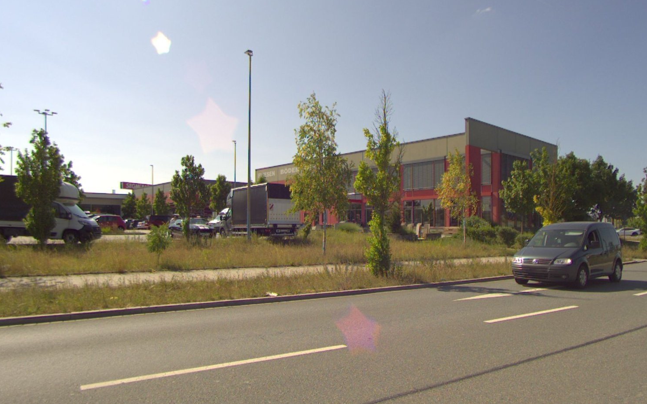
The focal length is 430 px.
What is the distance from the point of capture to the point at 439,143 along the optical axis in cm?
5314

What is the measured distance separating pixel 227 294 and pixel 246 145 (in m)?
16.7

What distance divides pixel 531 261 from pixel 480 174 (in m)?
38.6

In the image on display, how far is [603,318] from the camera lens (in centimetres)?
722

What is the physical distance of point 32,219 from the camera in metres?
18.2

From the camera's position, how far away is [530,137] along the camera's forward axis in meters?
54.8

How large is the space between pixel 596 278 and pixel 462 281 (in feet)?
14.8

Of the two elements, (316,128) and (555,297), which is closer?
(555,297)

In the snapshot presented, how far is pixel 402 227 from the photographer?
36499mm

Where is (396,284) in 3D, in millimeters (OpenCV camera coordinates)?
(1894, 2090, 11333)

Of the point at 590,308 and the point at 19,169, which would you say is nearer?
the point at 590,308

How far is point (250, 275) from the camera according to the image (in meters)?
11.7

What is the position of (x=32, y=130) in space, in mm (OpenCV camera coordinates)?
(-12826, -3044, 18484)

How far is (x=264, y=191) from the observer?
25.0 meters

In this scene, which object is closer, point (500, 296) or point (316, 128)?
point (500, 296)

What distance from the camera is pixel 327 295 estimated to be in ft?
31.4

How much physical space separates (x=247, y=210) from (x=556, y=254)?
1643 cm

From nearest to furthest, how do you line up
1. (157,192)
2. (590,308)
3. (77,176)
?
(590,308)
(77,176)
(157,192)

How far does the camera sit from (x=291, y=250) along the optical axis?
18059 mm

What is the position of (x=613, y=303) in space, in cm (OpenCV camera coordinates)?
(581, 197, 886)

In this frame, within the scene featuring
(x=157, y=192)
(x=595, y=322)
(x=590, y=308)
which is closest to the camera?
(x=595, y=322)

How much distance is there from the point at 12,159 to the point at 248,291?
15.6 meters

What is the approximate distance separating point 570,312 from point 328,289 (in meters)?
4.82
